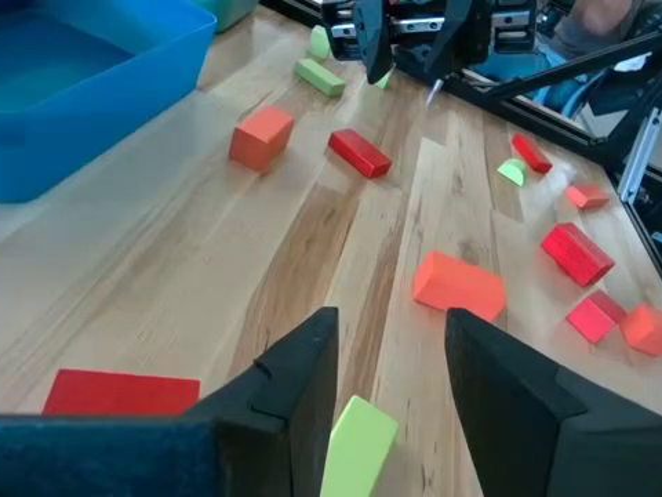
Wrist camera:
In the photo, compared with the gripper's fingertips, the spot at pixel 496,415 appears lower.
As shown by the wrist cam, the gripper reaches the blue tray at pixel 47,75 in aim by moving up.
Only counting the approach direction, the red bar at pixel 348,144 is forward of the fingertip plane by 13.8 inches.
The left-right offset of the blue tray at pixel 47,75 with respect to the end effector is 10.4 inches left.
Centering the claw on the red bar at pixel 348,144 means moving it 0.9 inches left and 0.2 inches up.
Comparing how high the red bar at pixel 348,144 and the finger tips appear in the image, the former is higher.
